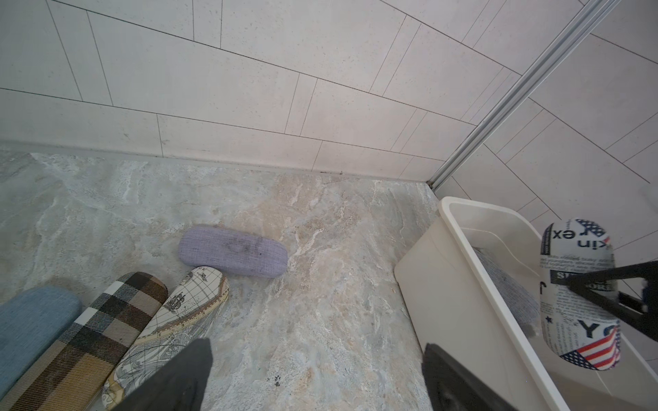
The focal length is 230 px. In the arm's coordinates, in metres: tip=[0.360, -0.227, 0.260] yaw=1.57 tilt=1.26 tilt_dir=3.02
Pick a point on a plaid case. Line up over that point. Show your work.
Plaid case: at (62, 381)
Spot straight below the gripper: below the image
Gap right in the image ≈ -0.166 m
Gap up in the image ≈ 0.012 m
Image right, in the arm's axes = (cos(yaw), sin(yaw)) = (cos(1.57), sin(1.57)) = (0.001, 1.000)
Image up, in the arm's axes = (-sin(yaw), cos(yaw)) = (-1.000, 0.001)
Move = gap right × image right + gap up × image up = -0.166 × (0.001, 1.000) + 0.012 × (-1.000, 0.001) = (-0.012, -0.166) m
Target = tip + move = (0.360, -0.227) + (-0.012, -0.166) = (0.348, -0.393) m
Length of the move = √((-0.012)² + (-0.166)²) = 0.166 m
Lined up to begin with (within 0.02 m)? 0.166 ≥ 0.02, so no
